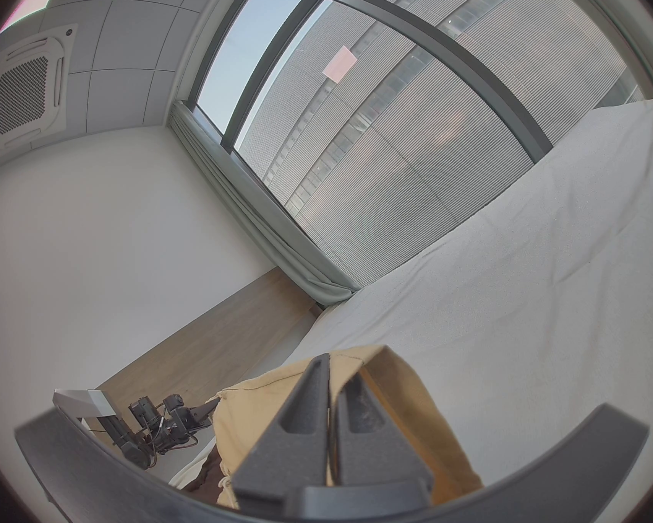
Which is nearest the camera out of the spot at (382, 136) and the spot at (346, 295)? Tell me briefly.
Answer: The spot at (382, 136) sits closer.
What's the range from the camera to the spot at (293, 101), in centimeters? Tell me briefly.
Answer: Maybe 105.5 centimetres.
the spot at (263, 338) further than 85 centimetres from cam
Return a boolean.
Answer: True
